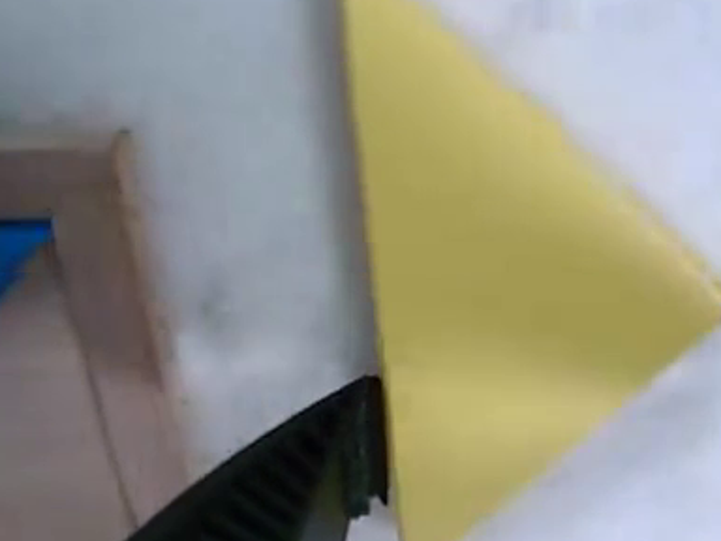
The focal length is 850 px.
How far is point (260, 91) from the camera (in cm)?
11.4
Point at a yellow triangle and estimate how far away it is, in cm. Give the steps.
Pixel: (534, 293)
Opposite edges: (370, 259), (663, 227)
Size in pixels = √((663 − 370)² + (259 − 227)²) = 295 px
True size ≈ 4.1 cm
Depth = focal length × true size ÷ size in pixels = 850 × 4.1 ÷ 295 = 11.8 cm
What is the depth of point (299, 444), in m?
0.114
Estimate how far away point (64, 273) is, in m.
0.125
